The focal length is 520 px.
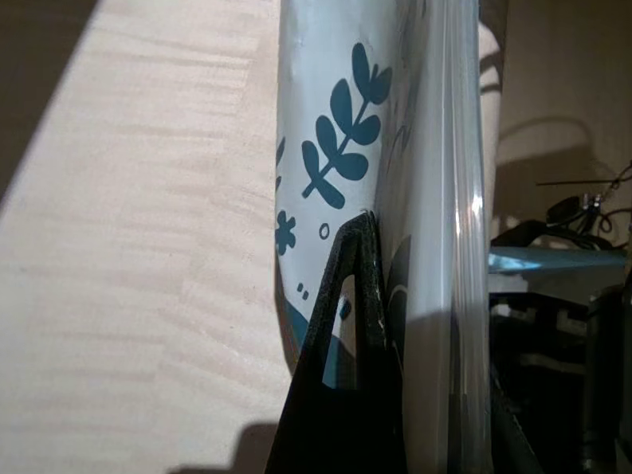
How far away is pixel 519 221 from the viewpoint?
1053mm

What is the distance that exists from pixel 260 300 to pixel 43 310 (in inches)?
3.22

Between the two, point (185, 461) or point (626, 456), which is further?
point (626, 456)

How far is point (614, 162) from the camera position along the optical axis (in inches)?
44.60

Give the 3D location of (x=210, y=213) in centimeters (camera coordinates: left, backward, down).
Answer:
(4.3, -22.0, -1.0)

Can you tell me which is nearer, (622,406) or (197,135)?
(197,135)

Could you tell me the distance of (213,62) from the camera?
0.25 metres

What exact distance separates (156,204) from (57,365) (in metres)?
0.07

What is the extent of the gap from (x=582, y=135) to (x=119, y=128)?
1159 mm

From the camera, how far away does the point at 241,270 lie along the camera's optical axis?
21.2 centimetres

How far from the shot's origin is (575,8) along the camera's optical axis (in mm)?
1293

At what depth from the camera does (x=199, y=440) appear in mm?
186

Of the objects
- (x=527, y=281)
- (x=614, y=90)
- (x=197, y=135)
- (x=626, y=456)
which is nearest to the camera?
(x=197, y=135)

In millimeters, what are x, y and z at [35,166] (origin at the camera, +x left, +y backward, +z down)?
(117, -223, -29)

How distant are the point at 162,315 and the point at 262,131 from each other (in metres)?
0.09

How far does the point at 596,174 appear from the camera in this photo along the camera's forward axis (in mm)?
1115

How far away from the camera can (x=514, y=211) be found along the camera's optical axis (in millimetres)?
1061

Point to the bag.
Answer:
[379,115]
